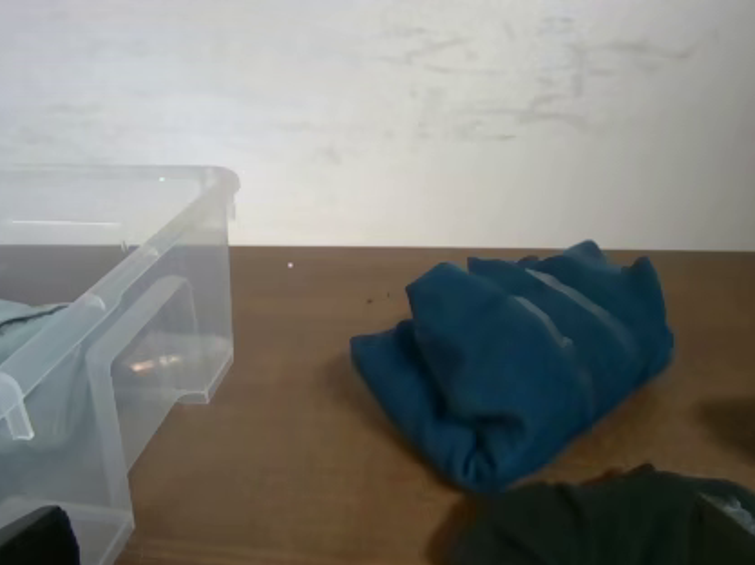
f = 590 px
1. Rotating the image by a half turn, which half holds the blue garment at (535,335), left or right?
Left
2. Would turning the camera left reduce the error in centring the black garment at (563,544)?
No
